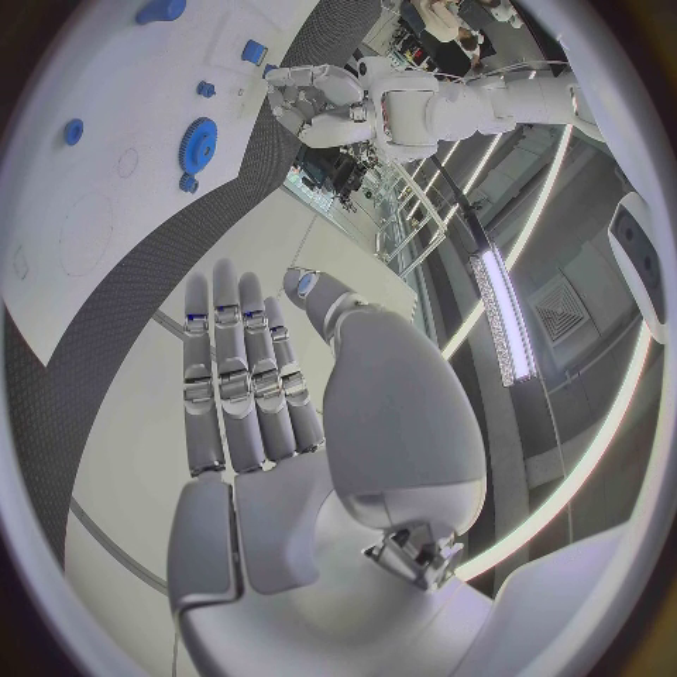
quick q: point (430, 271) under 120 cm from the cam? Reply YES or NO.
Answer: NO
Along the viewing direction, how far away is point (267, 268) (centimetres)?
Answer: 115.6
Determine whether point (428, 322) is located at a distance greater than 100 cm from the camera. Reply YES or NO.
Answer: YES
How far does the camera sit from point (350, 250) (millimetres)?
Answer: 1248
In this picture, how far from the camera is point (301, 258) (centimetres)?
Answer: 123.1
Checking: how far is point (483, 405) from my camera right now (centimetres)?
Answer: 151.9
